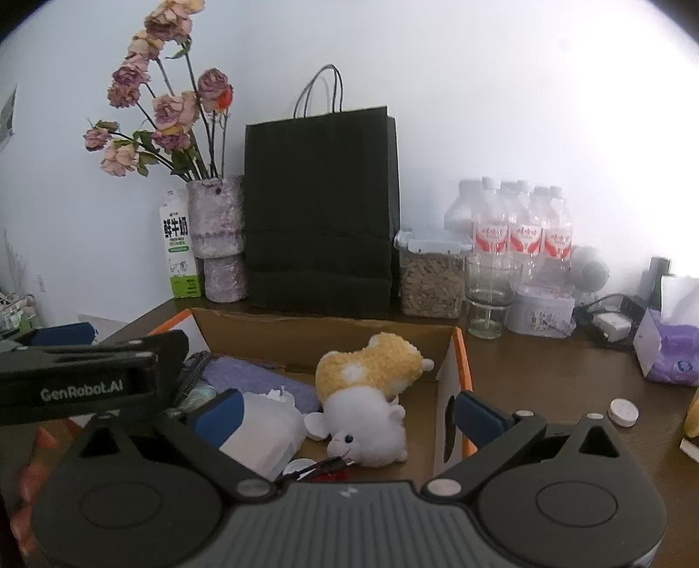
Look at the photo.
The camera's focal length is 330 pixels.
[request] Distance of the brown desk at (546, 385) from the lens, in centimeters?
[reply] 33.2 centimeters.
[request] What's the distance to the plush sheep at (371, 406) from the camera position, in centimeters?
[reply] Somewhere near 24.9 centimeters.
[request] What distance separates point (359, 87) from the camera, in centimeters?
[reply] About 48.3 centimeters from the camera.
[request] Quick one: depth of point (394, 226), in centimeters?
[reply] Estimated at 49.5 centimeters.
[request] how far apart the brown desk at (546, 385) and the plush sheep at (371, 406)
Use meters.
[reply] approx 0.234 meters
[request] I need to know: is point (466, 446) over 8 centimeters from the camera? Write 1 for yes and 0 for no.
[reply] 1
